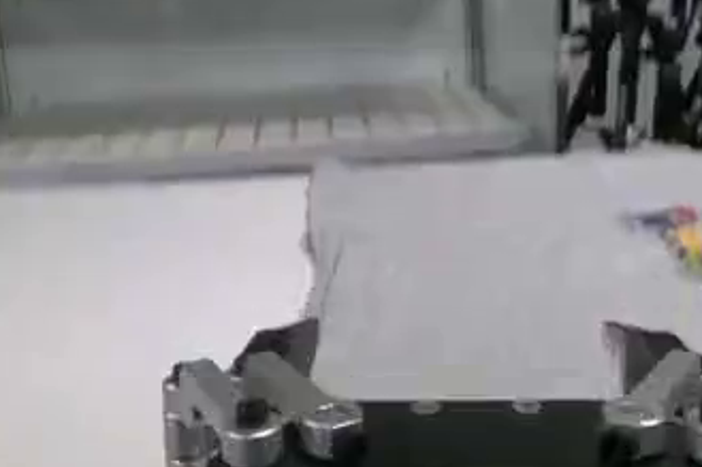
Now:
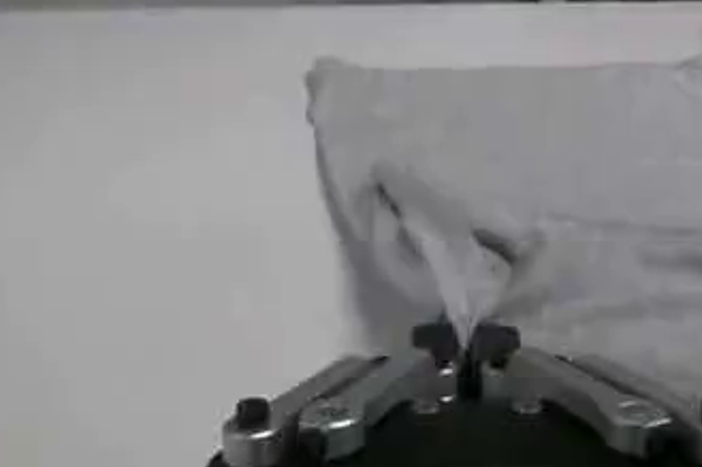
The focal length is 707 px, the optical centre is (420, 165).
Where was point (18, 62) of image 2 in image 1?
[95, 234]
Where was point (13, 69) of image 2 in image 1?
[91, 240]
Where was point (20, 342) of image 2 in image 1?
out of view
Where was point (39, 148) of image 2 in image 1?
[106, 312]
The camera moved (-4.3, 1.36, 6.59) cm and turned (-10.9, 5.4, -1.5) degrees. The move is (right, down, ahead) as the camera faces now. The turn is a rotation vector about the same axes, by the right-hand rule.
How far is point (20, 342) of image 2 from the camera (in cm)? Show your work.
In image 1: out of view, so can't triangulate
Estimated depth ≈ 25.6 cm
